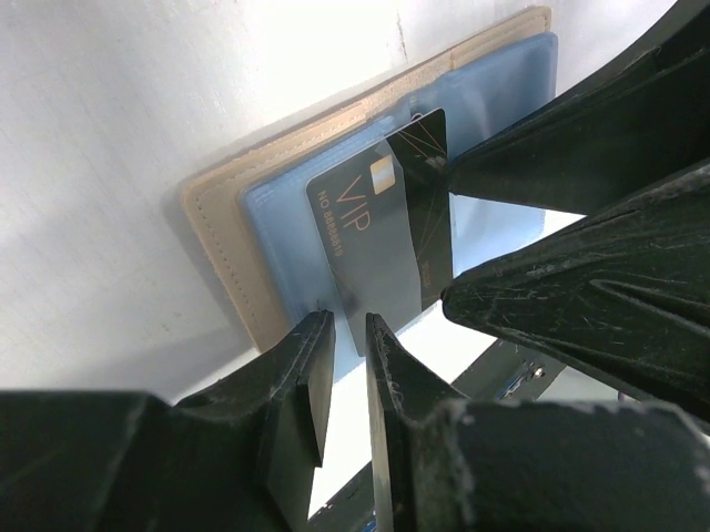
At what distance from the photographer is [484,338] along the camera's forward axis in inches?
10.26

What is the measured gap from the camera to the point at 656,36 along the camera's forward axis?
0.450ft

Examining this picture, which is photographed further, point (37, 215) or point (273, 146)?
point (273, 146)

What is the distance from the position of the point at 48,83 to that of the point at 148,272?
1.89 inches

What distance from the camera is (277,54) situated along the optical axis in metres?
0.113

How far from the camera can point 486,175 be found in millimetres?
158

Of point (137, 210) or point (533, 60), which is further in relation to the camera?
point (533, 60)

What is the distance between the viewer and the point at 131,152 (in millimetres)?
100

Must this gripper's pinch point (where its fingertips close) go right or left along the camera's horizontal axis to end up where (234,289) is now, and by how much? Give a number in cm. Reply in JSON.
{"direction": "left", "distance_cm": 3.3}

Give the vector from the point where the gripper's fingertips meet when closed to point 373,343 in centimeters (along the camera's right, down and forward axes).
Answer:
(0.8, 0.2, -4.0)

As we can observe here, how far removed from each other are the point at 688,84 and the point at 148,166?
0.511 ft

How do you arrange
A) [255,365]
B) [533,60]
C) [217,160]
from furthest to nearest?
[533,60] → [217,160] → [255,365]

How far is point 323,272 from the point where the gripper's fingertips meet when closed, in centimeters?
1.9

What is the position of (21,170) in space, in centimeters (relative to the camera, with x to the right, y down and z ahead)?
(-7.0, -2.1, 8.9)

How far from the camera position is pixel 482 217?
18.7 cm

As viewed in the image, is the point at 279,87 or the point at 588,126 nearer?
the point at 279,87

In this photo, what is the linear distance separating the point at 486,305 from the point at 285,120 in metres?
0.075

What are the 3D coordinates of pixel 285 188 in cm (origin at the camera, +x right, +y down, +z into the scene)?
(-2.0, -2.2, 12.0)

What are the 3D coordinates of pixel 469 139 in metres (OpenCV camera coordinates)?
(0.040, -0.048, 0.159)

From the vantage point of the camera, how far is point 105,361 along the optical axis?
117 millimetres

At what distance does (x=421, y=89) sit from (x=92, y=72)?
0.318 ft

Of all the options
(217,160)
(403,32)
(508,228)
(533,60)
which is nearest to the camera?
(217,160)

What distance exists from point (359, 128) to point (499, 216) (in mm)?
91

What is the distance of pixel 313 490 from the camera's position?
8.36 inches

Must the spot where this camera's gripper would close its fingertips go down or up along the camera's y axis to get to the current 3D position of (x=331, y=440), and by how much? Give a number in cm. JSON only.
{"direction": "down", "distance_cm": 6.4}

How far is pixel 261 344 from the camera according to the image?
14.5 centimetres
